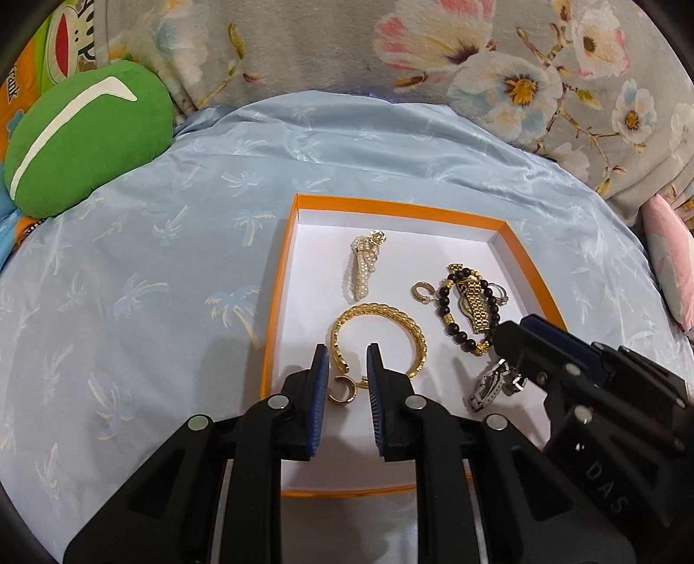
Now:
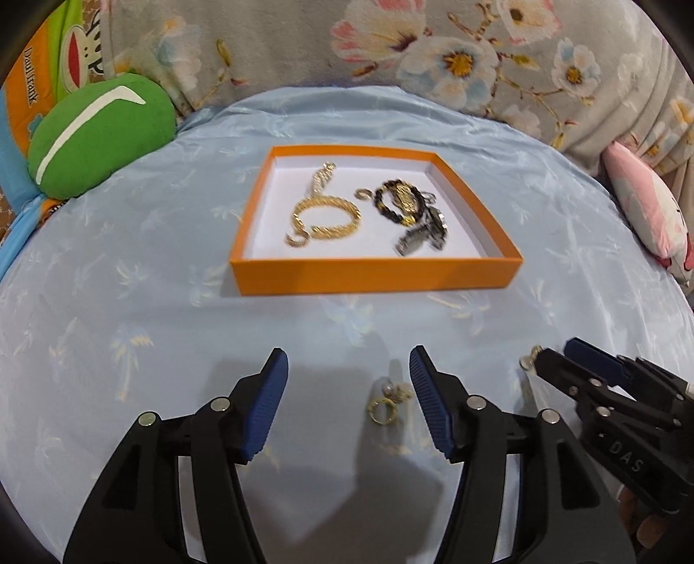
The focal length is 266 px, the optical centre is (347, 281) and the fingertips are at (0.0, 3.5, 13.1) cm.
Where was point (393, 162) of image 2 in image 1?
[453, 229]
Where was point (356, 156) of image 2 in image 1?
[407, 218]
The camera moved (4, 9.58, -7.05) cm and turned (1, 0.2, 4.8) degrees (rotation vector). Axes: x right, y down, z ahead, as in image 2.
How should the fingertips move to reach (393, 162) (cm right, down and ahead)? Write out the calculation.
In image 1: (453, 229)
Lens distortion: too large to triangulate
Depth ≈ 30.9 cm
Right of the camera ≈ 5.8 cm
Down from the camera ≈ -15.1 cm
Offset = (right, down, depth) - fingertips = (5.8, -15.1, 30.9) - (0.0, 3.5, 13.1) = (5.8, -18.6, 17.8) cm
Between the fingers? no
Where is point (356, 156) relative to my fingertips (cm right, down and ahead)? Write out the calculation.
In image 1: (407, 218)
Lens distortion: too large to triangulate
Depth ≈ 30.1 cm
Right of the camera ≈ 1.1 cm
Down from the camera ≈ -15.3 cm
Offset = (right, down, depth) - fingertips = (1.1, -15.3, 30.1) - (0.0, 3.5, 13.1) = (1.1, -18.8, 17.0) cm
Between the fingers? no
